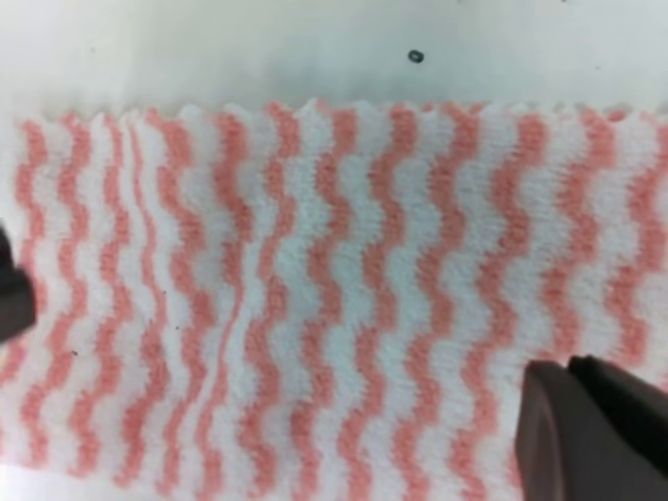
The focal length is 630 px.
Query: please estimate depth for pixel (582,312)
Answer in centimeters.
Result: 12.9
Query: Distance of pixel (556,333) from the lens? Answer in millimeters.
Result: 131
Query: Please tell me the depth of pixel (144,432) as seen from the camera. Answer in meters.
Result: 0.161
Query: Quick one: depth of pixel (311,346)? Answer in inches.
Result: 5.7
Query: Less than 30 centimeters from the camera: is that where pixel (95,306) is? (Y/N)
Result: Y
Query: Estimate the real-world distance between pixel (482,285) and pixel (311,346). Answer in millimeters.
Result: 41
